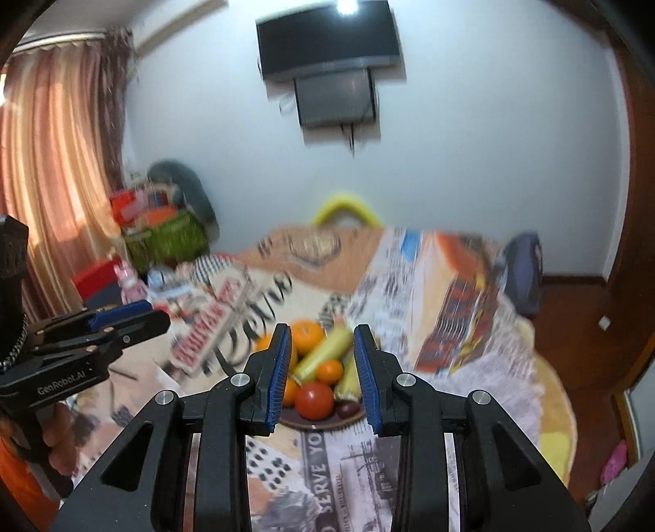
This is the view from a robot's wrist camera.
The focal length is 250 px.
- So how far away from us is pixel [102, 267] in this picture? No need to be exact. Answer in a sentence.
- It's about 790 mm away.
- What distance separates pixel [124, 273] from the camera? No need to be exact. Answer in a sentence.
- That's 811 mm.
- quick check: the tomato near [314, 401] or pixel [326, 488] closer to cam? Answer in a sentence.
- Pixel [326, 488] is closer.
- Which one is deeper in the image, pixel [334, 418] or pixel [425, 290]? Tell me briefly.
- Pixel [425, 290], by depth.
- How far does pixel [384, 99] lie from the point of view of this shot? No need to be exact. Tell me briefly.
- 1040 mm.
